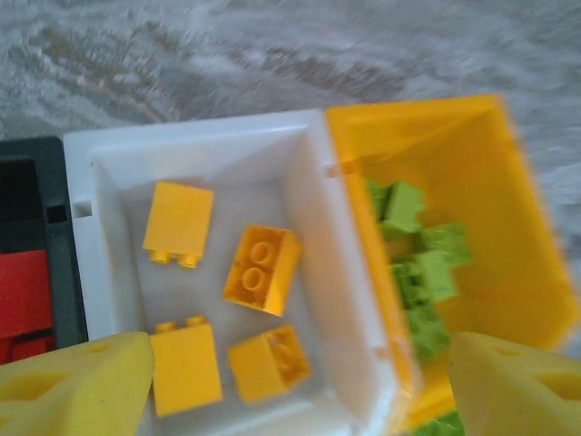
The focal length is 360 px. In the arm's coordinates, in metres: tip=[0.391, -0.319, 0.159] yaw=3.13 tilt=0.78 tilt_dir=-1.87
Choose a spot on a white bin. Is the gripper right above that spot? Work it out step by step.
White bin: pixel (91, 173)
Where the gripper would land: (246, 338)
Gap right in the picture: about -0.075 m
Gap up in the picture: about 0.068 m
Picture right, in the arm's axes = (cos(yaw), sin(yaw)) = (cos(3.13), sin(3.13)) = (-1.000, 0.012)
Picture up, in the arm's axes = (-sin(yaw), cos(yaw)) = (-0.012, -1.000)
Move = gap right * picture right + gap up * picture up = -0.075 * (-1.000, 0.012) + 0.068 * (-0.012, -1.000) = (0.074, -0.069) m
Goal = tip + move = (0.391, -0.319) + (0.074, -0.069) = (0.465, -0.388) m
Length of the move = sqrt(0.074^2 + (-0.069)^2) = 0.101 m
Lined up (within 0.02 m)? 0.101 >= 0.02, so no
